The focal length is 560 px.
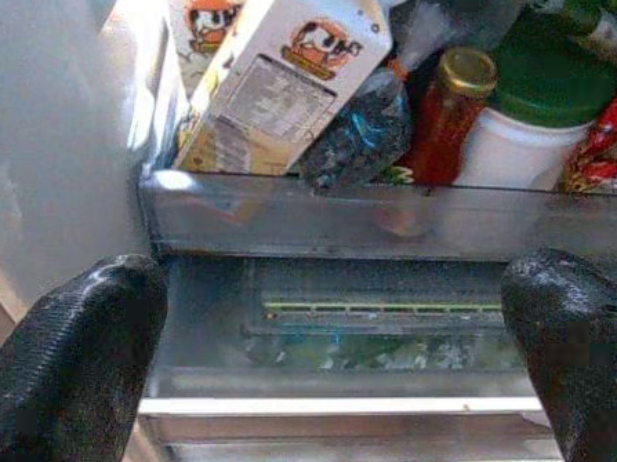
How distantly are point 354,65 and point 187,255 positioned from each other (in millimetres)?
236

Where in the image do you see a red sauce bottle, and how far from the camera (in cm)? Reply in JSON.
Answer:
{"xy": [449, 109], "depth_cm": 35.4}

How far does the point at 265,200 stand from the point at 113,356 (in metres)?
0.31

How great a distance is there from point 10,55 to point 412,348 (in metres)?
0.36

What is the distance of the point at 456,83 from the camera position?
1.107ft

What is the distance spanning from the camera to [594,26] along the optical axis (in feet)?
1.12

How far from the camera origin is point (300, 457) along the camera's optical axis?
0.61 metres

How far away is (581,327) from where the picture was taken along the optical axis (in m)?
0.07

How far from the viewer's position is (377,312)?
1.523 feet

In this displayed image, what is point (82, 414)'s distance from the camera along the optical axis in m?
0.07

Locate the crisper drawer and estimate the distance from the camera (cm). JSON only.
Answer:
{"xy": [384, 333], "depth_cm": 46.0}

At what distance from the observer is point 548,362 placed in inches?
3.30

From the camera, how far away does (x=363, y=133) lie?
1.167 feet

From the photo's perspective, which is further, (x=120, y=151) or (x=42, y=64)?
(x=120, y=151)

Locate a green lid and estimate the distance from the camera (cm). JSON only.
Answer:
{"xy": [537, 119], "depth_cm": 36.4}

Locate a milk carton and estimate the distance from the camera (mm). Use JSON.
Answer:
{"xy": [275, 54], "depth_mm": 306}

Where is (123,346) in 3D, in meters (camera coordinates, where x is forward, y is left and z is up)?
(0.081, 0.027, -0.017)

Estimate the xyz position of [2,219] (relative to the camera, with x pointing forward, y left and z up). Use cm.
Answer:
(21.6, 11.9, 0.4)

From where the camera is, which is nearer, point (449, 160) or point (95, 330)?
point (95, 330)

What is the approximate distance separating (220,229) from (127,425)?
1.112 ft

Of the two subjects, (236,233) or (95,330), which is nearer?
(95,330)
